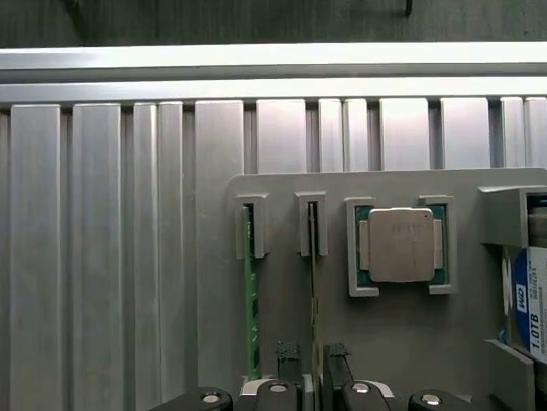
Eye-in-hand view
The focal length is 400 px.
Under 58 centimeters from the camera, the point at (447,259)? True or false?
true
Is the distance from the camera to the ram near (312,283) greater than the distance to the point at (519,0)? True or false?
false
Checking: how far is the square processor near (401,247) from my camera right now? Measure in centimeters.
roughly 23.0 centimeters
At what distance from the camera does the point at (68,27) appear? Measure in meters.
roughly 1.122 meters
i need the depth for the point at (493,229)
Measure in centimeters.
roughly 23.2 centimeters
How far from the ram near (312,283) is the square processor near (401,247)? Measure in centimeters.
roughly 5.6 centimeters
